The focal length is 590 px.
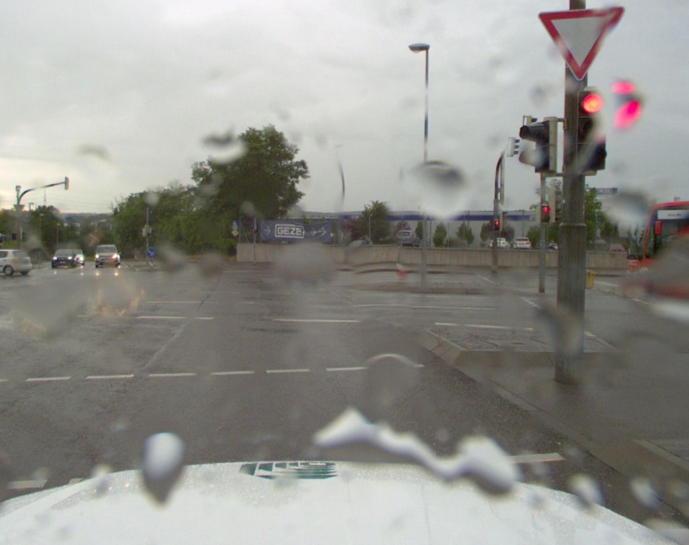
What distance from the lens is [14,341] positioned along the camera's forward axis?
9.11m

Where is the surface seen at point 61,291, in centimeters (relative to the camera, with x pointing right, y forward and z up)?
(-993, 1962, -67)

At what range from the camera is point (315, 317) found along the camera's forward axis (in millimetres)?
12196

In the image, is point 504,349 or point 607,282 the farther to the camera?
point 607,282

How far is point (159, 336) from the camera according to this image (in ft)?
31.1

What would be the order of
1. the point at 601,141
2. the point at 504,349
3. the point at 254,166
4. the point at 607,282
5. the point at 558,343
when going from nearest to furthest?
the point at 601,141
the point at 558,343
the point at 504,349
the point at 607,282
the point at 254,166

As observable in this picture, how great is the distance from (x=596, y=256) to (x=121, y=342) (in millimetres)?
30268

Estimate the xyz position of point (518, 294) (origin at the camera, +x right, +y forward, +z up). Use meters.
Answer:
(5.11, 18.51, -0.63)

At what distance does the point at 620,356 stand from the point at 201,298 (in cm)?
1109

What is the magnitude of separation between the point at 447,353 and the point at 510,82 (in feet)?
11.0

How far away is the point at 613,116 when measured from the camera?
21.2 ft

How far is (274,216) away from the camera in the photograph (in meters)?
49.8

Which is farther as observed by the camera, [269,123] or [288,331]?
[269,123]

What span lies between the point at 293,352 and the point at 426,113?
1385 centimetres

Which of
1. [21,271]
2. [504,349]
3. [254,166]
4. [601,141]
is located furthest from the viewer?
[254,166]

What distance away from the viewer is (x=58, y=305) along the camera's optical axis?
1524 cm

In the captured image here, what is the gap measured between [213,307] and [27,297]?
755 centimetres

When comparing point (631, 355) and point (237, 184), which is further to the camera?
point (237, 184)

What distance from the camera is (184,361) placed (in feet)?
24.7

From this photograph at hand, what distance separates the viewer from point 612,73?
6418 mm

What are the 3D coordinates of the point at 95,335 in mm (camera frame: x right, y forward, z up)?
(-4324, 9762, -1073)

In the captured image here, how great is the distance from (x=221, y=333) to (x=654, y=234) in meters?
16.8

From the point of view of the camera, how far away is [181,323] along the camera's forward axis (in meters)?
11.1
